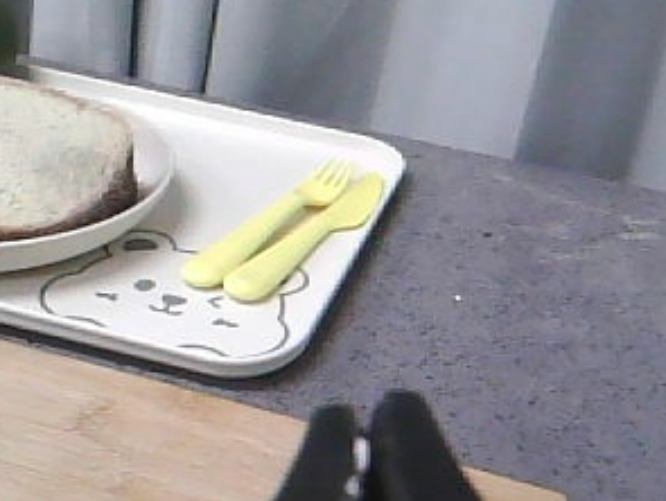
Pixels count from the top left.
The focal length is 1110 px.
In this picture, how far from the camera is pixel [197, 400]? 42.7 cm.
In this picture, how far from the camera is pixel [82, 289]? 51.3 cm.
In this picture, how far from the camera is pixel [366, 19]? 76.3 cm.
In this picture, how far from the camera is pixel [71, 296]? 50.6 cm.
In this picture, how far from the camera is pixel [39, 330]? 47.5 cm.
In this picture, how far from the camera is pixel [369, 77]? 78.5 cm.
